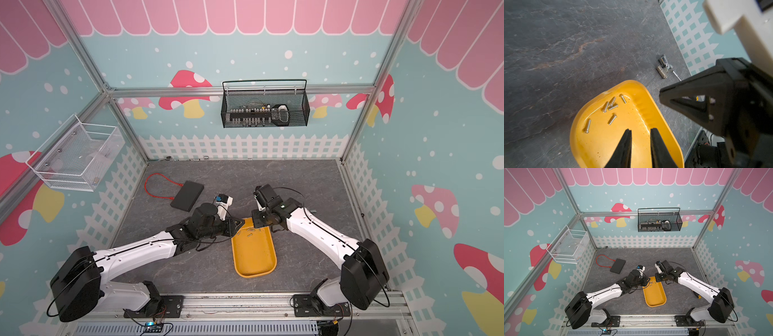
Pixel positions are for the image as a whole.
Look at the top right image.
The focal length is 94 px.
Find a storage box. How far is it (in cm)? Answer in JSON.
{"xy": [605, 145], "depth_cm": 19.7}
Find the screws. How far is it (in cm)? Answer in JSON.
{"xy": [613, 107], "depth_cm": 22.6}
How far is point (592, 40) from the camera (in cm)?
25.4
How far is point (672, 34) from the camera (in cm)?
56.2
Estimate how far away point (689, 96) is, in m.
0.112
